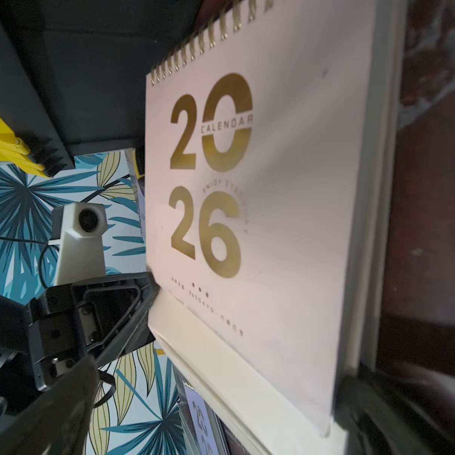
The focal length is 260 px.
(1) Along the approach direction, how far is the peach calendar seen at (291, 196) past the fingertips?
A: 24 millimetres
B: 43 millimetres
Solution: A
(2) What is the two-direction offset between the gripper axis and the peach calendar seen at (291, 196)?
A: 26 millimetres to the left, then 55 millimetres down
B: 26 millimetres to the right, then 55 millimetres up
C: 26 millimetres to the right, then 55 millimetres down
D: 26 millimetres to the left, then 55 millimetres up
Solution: B
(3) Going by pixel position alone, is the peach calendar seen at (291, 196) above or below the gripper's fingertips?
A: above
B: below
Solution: A
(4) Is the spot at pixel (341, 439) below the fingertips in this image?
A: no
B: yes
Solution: B
